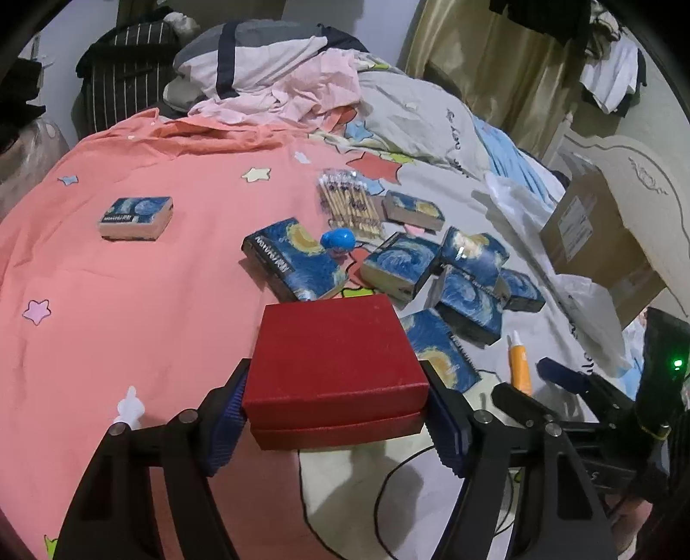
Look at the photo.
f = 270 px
> At which pixel can you see the red box, and how far away, in cm? It may not be in the frame, in which case answer 'skip'.
(334,366), 9 centimetres
> Which of the spot at (400,361) and the spot at (216,228) is at the front, depth-wise?
the spot at (400,361)
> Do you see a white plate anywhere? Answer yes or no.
no
